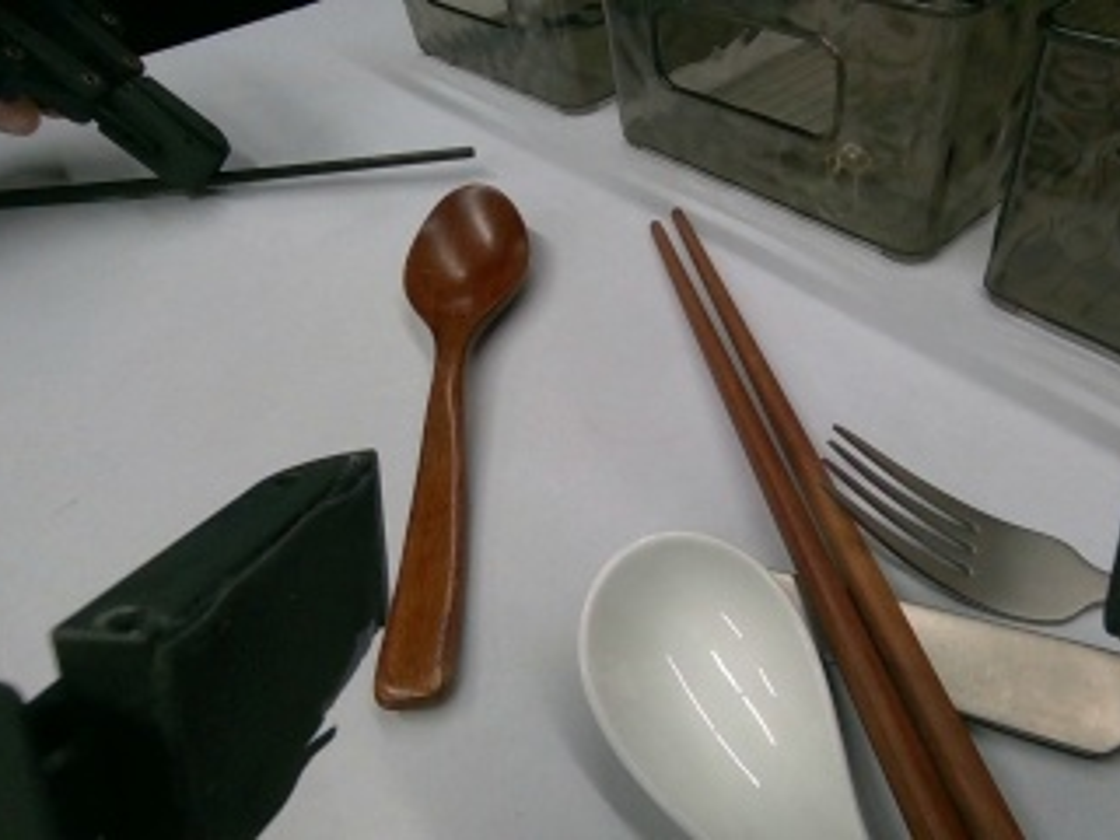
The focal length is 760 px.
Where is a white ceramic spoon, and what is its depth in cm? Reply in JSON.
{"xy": [701, 666], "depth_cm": 13.9}
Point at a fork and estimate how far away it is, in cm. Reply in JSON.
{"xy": [999, 565], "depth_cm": 16.2}
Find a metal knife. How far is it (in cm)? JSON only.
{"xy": [1051, 691], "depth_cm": 14.0}
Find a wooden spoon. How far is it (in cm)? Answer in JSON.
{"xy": [470, 250], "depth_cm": 24.1}
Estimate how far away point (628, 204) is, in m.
0.283
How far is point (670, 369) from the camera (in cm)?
21.8
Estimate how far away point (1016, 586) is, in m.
0.158
